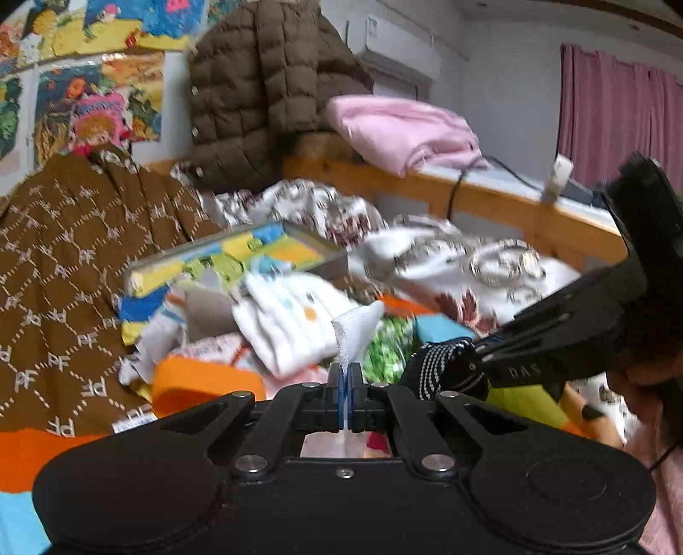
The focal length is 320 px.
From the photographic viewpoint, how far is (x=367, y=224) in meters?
0.619

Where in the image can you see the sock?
[444, 372]

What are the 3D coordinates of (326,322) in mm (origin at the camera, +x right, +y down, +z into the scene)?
(-18, 25, 286)

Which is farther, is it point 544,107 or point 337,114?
point 544,107

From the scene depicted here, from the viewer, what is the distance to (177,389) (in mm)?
208

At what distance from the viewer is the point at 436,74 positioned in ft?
5.881

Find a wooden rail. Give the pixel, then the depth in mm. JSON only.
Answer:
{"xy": [470, 192], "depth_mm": 533}

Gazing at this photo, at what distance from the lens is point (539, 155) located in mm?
2231

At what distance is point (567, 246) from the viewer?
41.7 cm

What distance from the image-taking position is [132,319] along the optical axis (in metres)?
0.393

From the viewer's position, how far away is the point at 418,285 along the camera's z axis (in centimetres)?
46.5

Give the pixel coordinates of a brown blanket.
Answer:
(64,278)

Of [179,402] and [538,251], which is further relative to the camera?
[538,251]

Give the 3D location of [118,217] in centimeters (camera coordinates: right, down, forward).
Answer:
(-49.6, -16.7, 55.1)

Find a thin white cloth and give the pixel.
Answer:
[357, 329]

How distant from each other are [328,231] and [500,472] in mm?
589

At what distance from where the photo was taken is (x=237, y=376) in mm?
249

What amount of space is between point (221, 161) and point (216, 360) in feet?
2.471

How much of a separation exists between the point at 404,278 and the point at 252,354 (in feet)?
0.882

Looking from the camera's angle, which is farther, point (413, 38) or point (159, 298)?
point (413, 38)

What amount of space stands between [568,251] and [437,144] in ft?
1.258
